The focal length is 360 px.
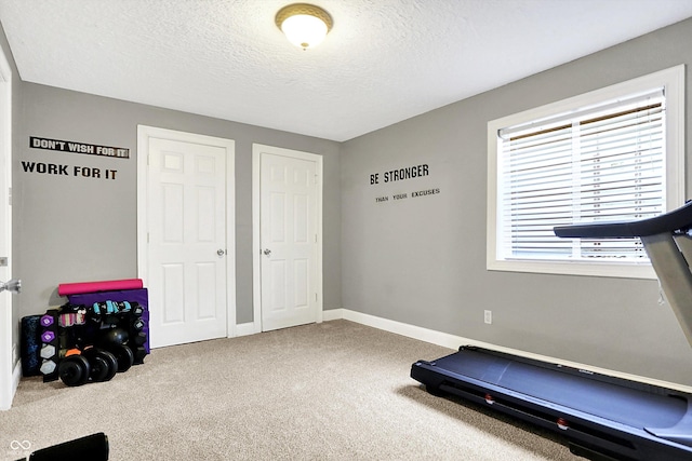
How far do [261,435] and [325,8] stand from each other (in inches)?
99.2

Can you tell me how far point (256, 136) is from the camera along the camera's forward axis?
4.42 metres

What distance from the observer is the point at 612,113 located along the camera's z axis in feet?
8.84

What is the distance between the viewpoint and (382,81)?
3182 mm

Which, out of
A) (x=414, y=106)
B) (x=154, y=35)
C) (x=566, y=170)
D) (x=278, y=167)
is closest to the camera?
(x=154, y=35)

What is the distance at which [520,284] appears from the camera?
314cm

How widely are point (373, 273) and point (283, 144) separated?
2010mm

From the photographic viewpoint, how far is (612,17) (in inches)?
89.2

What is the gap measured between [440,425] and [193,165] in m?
3.43

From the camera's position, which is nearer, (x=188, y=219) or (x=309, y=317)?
(x=188, y=219)

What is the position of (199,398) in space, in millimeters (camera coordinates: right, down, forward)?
(-1023, 1178, 2545)

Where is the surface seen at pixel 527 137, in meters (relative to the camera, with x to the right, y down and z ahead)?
(1.59, -0.82, 3.20)

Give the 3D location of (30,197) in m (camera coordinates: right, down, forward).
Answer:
(-2.73, -0.29, 3.15)

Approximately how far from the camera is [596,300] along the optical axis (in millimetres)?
2693

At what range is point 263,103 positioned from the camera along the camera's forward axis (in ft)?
12.1

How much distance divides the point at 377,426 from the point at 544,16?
2704mm

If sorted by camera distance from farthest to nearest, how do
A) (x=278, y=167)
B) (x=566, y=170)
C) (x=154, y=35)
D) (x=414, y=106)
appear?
(x=278, y=167) → (x=414, y=106) → (x=566, y=170) → (x=154, y=35)

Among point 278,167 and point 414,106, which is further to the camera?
point 278,167

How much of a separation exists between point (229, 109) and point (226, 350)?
8.21ft

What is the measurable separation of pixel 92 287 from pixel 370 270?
2.95 metres

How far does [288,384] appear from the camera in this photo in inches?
110

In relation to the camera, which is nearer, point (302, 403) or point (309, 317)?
point (302, 403)

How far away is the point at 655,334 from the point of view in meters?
2.42
